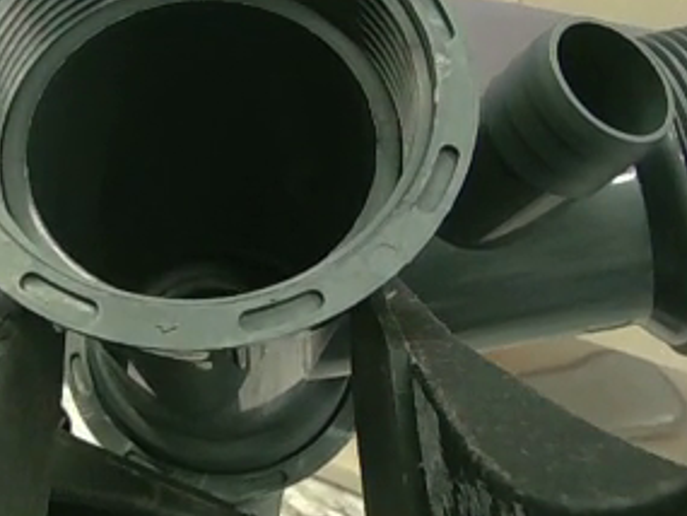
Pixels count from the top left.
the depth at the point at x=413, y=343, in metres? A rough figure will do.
0.11 m
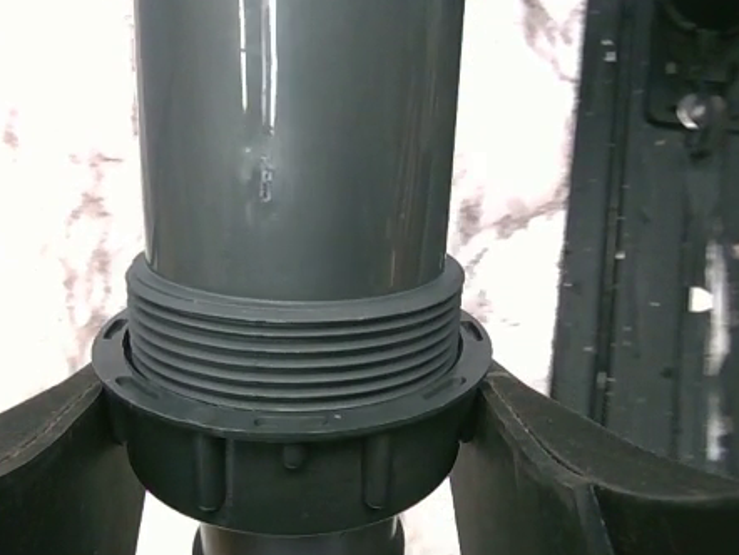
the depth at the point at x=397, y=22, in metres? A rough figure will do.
0.09 m
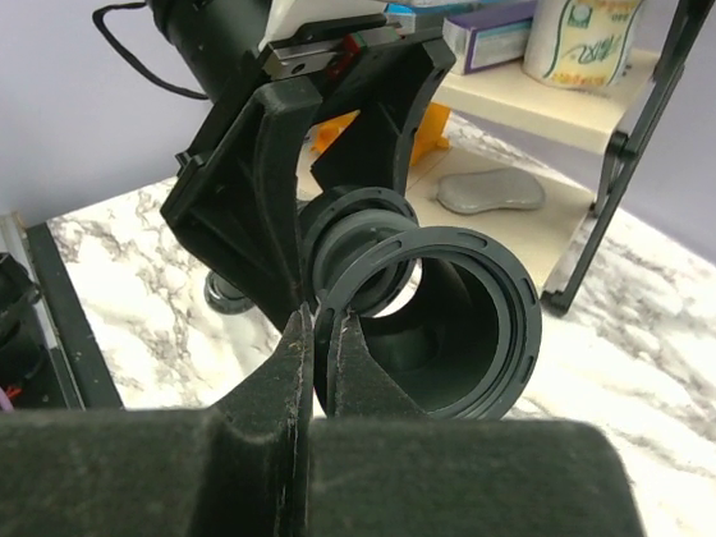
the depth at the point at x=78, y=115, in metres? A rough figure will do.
0.67 m
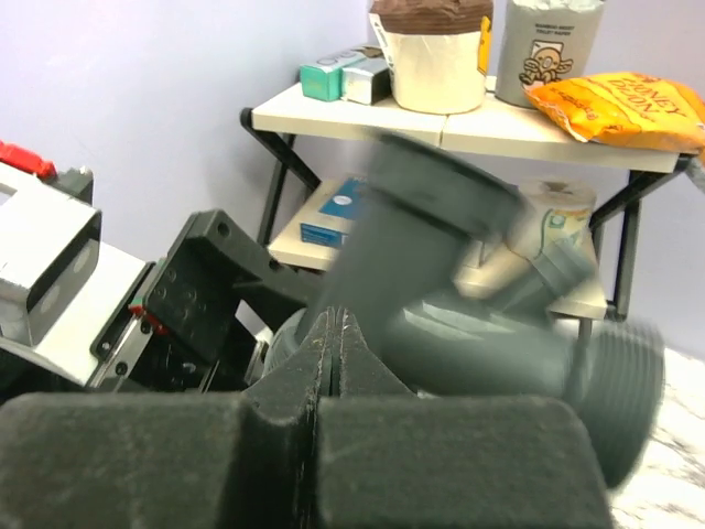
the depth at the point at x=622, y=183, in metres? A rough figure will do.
0.63 m
